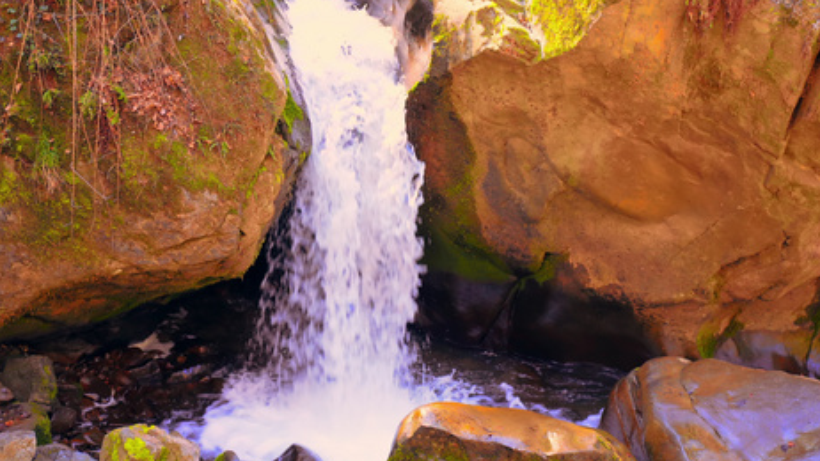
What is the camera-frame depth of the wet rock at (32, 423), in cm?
405.5
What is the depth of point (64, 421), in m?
4.453
